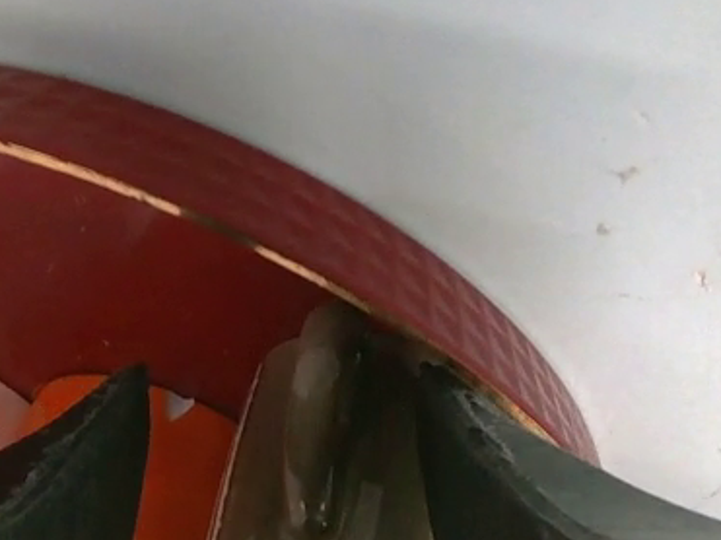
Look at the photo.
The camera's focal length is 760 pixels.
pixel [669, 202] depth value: 12.2 centimetres
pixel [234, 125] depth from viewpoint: 13.1 centimetres
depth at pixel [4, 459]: 9.2 centimetres
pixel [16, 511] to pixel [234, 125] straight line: 7.6 centimetres
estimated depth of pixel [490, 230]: 13.6 centimetres
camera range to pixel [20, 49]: 12.9 centimetres
